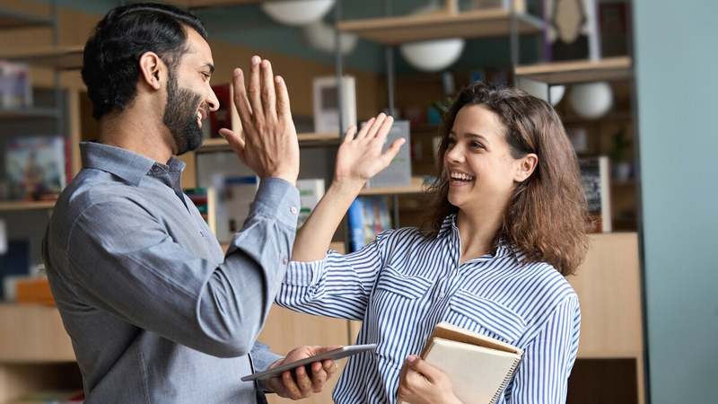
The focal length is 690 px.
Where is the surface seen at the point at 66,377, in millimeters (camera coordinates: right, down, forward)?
(-1424, 856, 3359)

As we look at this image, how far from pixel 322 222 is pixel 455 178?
11.9 inches

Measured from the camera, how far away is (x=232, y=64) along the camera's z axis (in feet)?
18.0

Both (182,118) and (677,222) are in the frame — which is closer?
(182,118)

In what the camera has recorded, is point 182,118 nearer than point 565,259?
Yes

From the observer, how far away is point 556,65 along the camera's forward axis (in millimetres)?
2879

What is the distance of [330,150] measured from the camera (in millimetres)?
3471

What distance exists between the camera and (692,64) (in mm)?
3146

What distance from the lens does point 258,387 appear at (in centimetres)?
124

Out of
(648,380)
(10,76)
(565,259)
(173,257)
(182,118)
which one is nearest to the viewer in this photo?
(173,257)

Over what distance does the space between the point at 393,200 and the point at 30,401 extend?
1.95 metres

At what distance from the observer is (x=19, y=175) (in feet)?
11.0

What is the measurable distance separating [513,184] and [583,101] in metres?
3.80

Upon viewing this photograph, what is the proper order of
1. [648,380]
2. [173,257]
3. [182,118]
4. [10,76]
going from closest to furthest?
[173,257], [182,118], [648,380], [10,76]

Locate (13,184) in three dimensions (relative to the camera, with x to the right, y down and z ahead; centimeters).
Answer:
(-166, -8, 332)

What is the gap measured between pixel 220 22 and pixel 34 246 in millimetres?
1484

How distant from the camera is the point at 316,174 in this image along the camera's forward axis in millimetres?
3334

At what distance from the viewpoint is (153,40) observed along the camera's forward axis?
108 centimetres

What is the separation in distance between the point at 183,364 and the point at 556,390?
2.08ft

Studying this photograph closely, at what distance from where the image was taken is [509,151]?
138 cm

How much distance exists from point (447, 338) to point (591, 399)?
247cm

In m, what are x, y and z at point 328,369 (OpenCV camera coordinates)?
(-0.05, 0.28, 1.14)

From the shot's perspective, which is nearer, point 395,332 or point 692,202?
point 395,332
